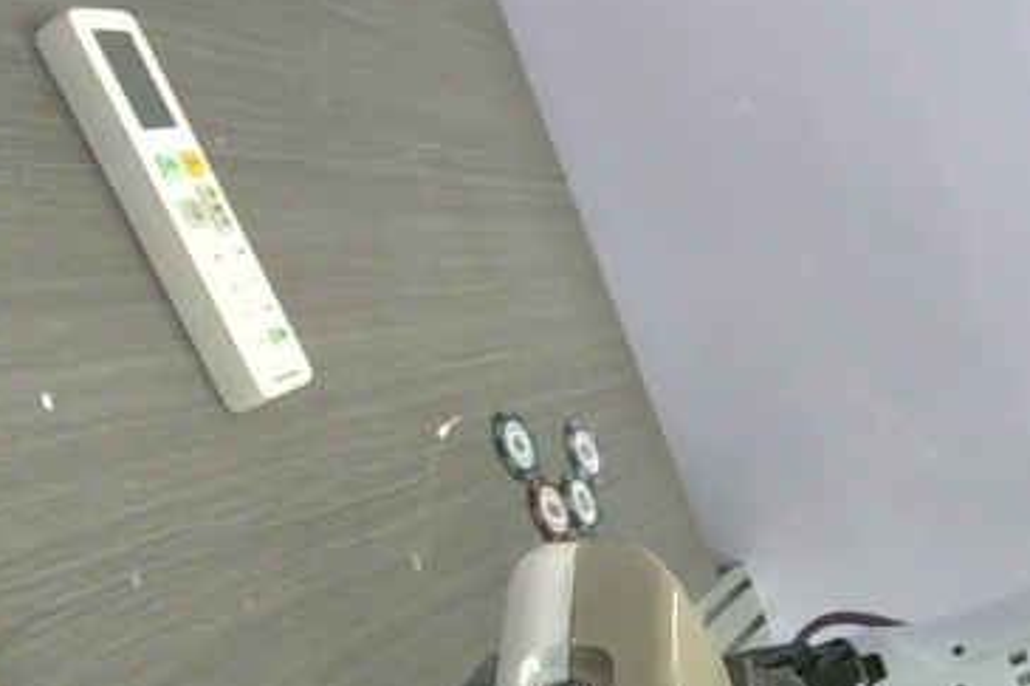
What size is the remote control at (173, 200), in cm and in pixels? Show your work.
Actual span ≈ 15.0 cm
Opposite edges: (73, 8), (276, 396)
Span in the image = √((276 − 73)² + (396 − 8)²) = 438 px
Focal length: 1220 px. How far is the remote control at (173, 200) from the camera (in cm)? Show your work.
Distance from the camera = focal length × actual span ÷ span in the image = 1220 × 15.0 ÷ 438 = 41.8 cm
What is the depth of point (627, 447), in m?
0.803
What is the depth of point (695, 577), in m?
0.836
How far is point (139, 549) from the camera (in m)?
0.398
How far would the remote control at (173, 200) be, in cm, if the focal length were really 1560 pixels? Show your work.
Distance from the camera = focal length × actual span ÷ span in the image = 1560 × 15.0 ÷ 438 = 53.4 cm
